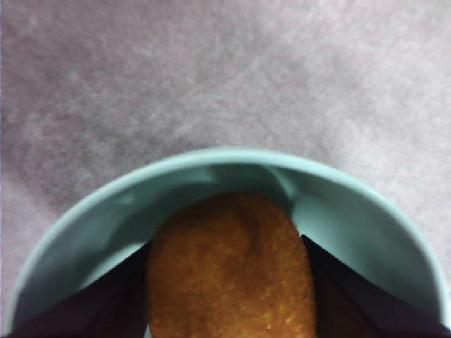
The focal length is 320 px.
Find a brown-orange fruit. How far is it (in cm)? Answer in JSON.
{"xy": [232, 270], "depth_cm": 8.5}
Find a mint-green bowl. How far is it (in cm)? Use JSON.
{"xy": [92, 212], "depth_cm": 9.7}
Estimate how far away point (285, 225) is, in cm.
9.6
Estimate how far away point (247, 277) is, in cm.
8.4
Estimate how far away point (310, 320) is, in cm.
9.1
